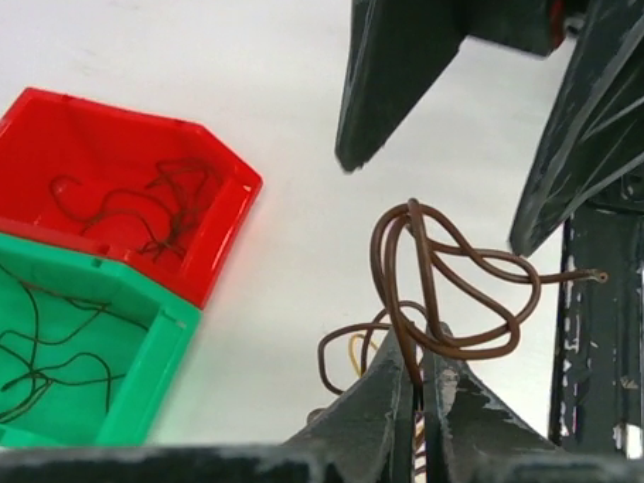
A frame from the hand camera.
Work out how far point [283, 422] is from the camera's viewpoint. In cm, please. 43.3 centimetres, roughly.
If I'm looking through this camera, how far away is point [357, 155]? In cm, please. Estimated at 21.8 centimetres.
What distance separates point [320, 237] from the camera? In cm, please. Its depth is about 50.8 centimetres.
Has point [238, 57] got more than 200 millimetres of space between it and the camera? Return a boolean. true
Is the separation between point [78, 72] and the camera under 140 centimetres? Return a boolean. true
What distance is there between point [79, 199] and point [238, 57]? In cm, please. My estimate is 20.1 centimetres.
